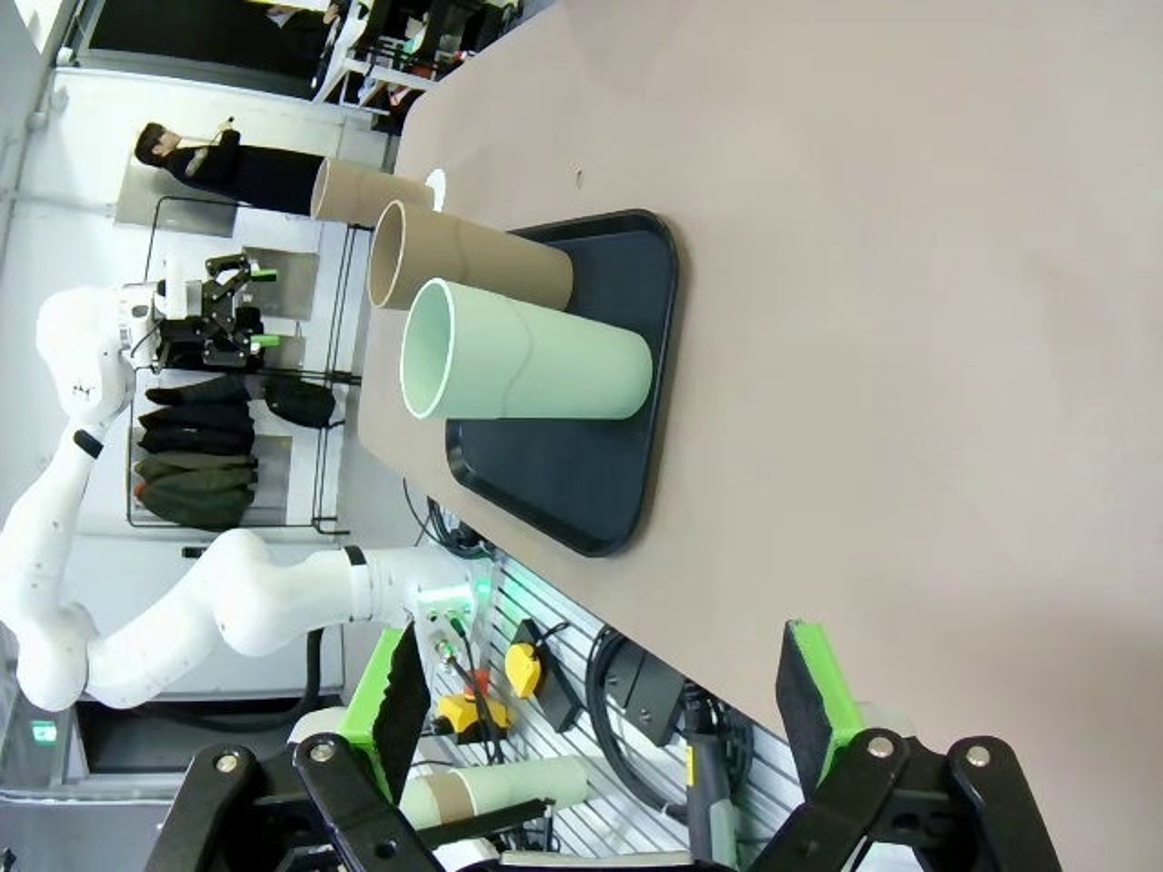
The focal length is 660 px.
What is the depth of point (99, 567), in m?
3.541
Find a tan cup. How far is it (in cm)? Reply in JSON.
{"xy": [418, 244], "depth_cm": 45.8}
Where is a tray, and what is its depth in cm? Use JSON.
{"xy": [571, 476], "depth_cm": 54.5}
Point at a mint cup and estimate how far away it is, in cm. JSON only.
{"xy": [486, 355], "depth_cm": 37.7}
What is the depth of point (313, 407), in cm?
381.8
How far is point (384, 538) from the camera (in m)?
3.714
